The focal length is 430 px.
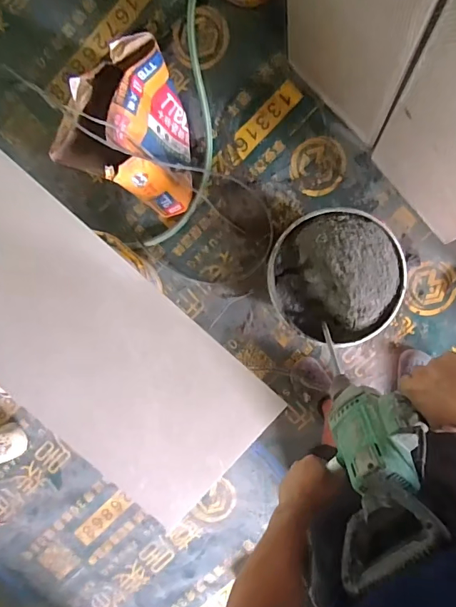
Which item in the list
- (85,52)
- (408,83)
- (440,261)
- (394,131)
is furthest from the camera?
(85,52)

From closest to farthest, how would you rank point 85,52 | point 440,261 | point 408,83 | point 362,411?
point 362,411, point 408,83, point 440,261, point 85,52

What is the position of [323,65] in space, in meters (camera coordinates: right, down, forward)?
(0.255, -0.588, 1.135)

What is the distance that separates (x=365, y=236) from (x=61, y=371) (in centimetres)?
76.2

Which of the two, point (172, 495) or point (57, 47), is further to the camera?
point (57, 47)

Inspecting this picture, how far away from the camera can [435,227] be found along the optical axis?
46.19 inches

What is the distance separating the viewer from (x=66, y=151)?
4.021 ft

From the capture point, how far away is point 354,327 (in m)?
0.95

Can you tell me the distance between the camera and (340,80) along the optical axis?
1125mm

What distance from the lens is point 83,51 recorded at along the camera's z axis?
1436mm

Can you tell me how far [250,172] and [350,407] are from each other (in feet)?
2.96

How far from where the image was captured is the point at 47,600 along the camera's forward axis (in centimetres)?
156.9

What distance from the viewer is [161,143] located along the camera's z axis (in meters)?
1.25

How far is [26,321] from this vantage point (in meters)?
1.05

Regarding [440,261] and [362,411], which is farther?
[440,261]

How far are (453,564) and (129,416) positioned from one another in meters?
0.84

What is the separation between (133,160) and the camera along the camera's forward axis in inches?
45.50

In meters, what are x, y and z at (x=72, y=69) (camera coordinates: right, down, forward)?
(-0.426, -0.662, 1.441)

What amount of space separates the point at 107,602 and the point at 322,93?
1764mm

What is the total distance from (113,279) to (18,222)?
0.22 meters

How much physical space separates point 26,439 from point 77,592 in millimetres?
559

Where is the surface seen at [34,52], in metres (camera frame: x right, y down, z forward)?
(-0.536, -0.712, 1.470)

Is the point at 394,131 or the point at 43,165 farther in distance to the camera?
the point at 43,165
